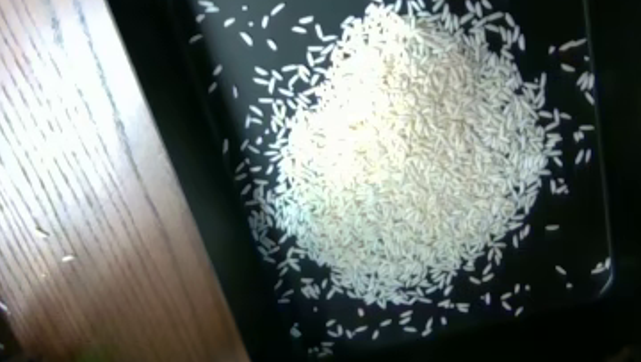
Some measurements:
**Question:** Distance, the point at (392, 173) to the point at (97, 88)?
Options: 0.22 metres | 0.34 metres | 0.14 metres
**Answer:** 0.14 metres

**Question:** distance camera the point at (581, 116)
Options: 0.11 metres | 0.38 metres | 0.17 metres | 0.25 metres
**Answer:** 0.25 metres

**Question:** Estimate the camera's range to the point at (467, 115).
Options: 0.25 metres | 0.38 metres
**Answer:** 0.25 metres

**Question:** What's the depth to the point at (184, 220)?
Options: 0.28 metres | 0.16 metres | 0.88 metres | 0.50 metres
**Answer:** 0.28 metres

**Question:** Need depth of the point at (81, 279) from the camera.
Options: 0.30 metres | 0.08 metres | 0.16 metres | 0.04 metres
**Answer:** 0.30 metres

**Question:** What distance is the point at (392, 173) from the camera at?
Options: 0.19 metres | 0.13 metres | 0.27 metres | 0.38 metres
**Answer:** 0.27 metres

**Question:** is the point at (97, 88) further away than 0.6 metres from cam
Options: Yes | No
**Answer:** No

